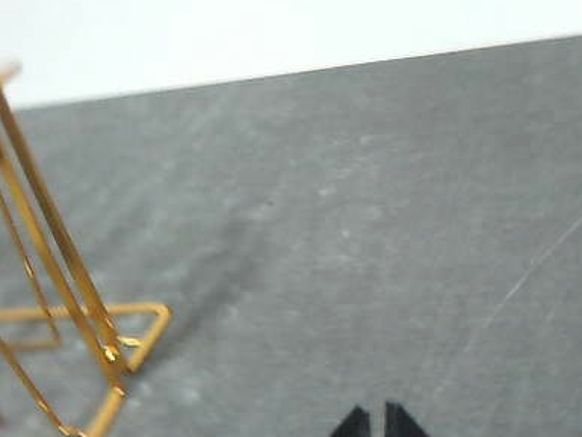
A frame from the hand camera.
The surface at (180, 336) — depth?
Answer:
Roughly 14.5 inches
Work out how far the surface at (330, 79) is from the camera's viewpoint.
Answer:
Roughly 27.2 inches
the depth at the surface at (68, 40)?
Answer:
Roughly 30.7 inches
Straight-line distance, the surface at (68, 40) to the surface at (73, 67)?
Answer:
Roughly 1.1 inches
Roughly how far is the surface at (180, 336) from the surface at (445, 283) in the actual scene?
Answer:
Roughly 5.6 inches
